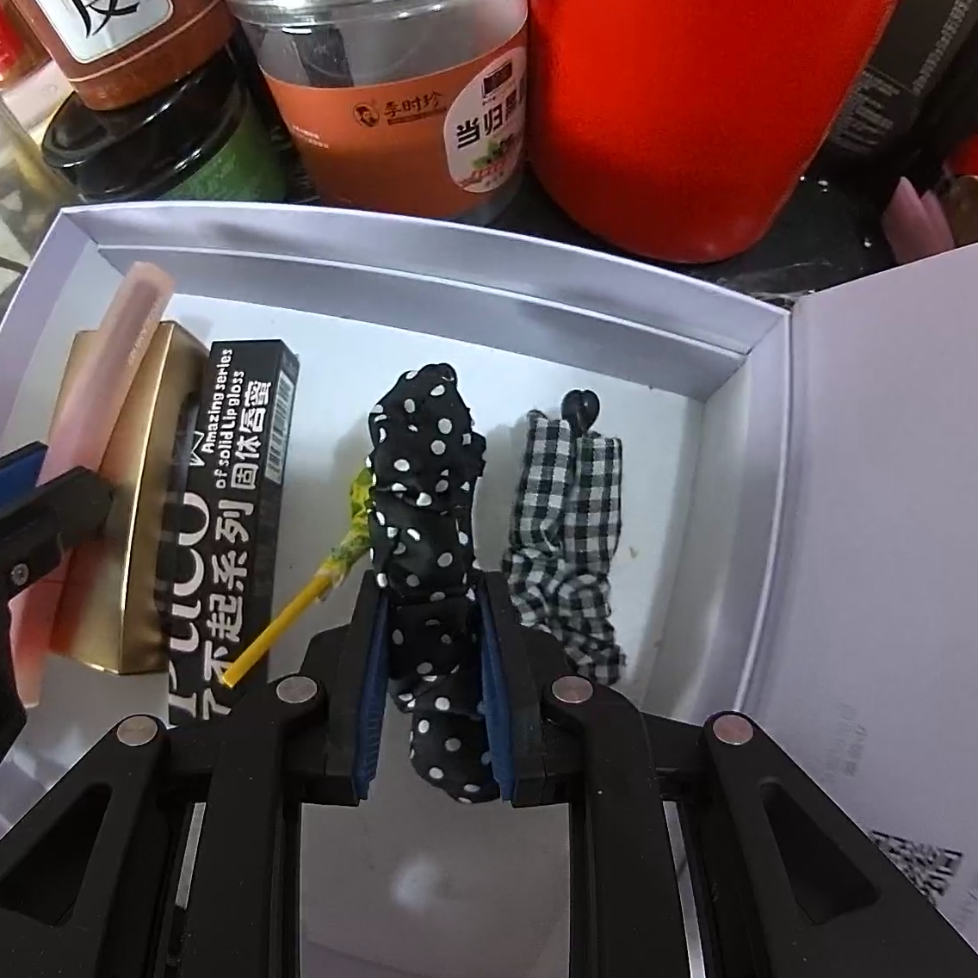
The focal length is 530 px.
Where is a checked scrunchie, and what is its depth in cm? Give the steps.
Pixel: (566, 540)
Edges: (508, 538), (619, 537)
Apparent size = sqrt((619 - 508)^2 + (538 - 537)^2) = 111 px
Physical size ≈ 2.8 cm
Distance from the camera = focal length * physical size / apparent size = 530 * 2.8 / 111 = 13.4 cm
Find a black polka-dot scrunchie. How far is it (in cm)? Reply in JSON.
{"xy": [429, 497], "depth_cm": 10.4}
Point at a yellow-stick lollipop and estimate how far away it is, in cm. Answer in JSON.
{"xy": [317, 591], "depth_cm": 12.7}
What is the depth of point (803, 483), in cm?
8.7
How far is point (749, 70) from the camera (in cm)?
8.5
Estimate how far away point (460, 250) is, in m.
0.122
